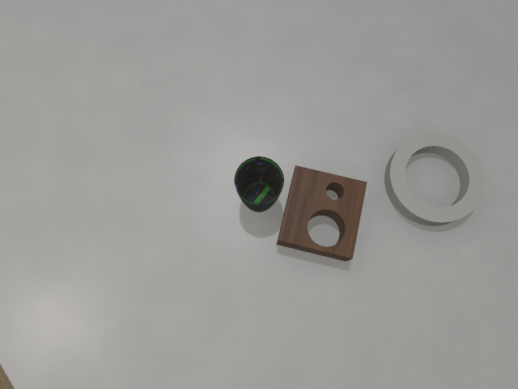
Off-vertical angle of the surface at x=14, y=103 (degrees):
90°
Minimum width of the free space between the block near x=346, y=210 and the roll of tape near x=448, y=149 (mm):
31 millimeters
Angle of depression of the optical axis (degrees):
76°
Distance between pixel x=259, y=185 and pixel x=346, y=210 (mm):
110 millimeters
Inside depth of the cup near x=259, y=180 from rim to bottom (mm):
74 millimeters
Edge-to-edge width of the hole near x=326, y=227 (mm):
42 millimeters
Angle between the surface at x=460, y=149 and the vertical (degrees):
89°
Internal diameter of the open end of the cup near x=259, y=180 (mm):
50 millimeters
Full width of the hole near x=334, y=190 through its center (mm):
21 millimeters
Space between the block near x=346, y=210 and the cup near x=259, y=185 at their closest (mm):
11 millimeters
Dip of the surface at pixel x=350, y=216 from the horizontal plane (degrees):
0°
